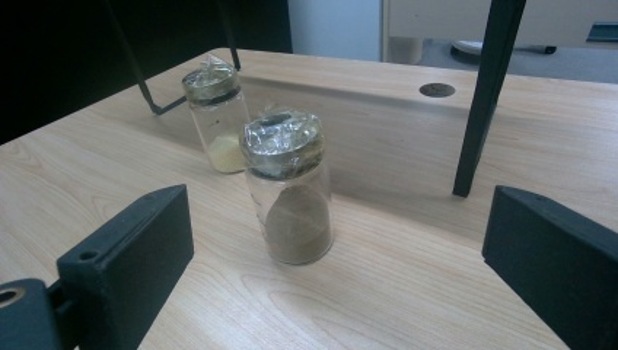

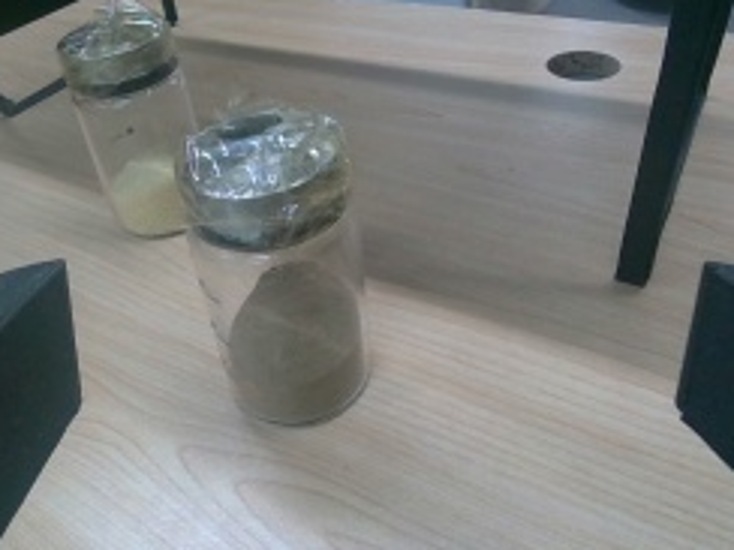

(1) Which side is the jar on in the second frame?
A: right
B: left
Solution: B
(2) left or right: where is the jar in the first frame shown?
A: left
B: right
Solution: A
